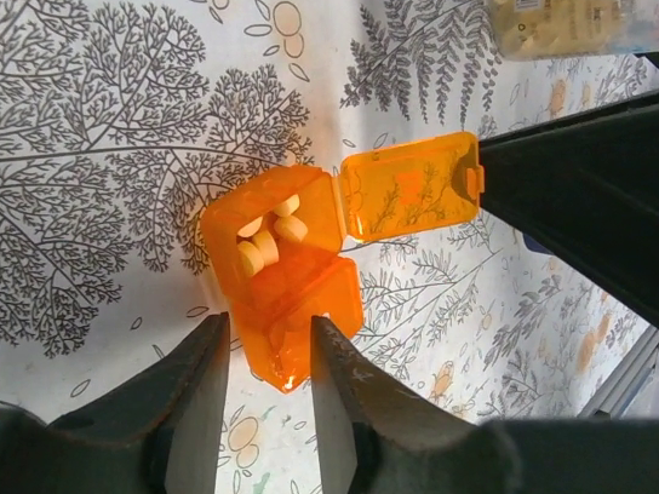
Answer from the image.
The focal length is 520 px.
Question: Assess if the orange box at (280, 292) is at a larger distance from the camera than the point at (447, 302). (Y/N)
Answer: N

Question: how far apart the point at (536, 396) and the orange box at (280, 292)
No need to be exact. Use a full sentence.
Answer: Going straight from the point at (536, 396) to the orange box at (280, 292) covers 31 cm.

Question: How far away does the point at (121, 92) sit from the point where this was shot? No need to be exact. Use a full sentence.
Answer: The depth at the point at (121, 92) is 12 cm.

Question: Is the point at (208, 239) farther from the camera than the point at (400, 72)? (Y/N)
Answer: N

Question: What's the range from the camera to the point at (274, 441)? No need to be exact. Use a full sentence.
Answer: In camera coordinates, the point at (274, 441) has a depth of 19 cm.

Question: How far is the point at (190, 247) from me, looking through this camera? No need to be exact. Use a full sentence.
Answer: Looking through the camera, the point at (190, 247) is about 14 cm away.

